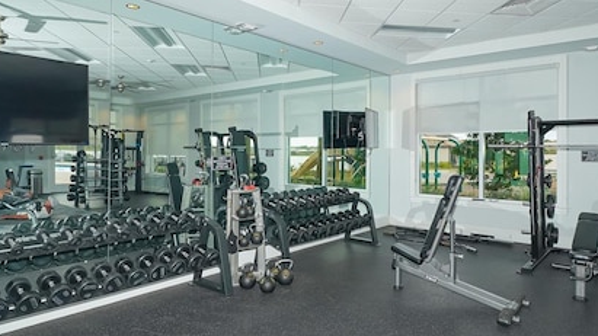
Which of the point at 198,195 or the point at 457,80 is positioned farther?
the point at 457,80

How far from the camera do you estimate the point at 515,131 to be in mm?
5466

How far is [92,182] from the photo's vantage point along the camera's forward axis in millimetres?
3485

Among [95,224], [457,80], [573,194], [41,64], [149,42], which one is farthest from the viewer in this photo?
[457,80]

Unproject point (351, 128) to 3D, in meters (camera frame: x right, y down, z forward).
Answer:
(0.76, -0.57, 5.50)

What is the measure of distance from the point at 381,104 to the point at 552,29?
2.84 metres

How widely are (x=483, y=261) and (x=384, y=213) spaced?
2.35 metres

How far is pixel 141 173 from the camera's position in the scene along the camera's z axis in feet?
12.9

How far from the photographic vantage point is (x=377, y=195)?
682 centimetres

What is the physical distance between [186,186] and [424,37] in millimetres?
3494

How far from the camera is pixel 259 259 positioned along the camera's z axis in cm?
381

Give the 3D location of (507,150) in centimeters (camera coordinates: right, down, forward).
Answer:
(318, -27, 578)

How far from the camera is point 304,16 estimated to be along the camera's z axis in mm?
4018

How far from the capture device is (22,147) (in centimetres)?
303

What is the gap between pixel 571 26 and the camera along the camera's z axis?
4.36m

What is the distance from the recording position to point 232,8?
354 centimetres

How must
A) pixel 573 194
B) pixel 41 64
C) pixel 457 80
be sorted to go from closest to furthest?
pixel 41 64 < pixel 573 194 < pixel 457 80

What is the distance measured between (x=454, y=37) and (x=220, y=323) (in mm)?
4317

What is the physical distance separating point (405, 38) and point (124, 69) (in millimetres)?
3417

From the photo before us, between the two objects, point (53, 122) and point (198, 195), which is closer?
point (53, 122)

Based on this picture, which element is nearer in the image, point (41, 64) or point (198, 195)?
point (41, 64)

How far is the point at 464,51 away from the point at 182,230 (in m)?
4.34

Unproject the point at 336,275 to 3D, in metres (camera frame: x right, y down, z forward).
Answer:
(0.40, 1.10, 4.07)
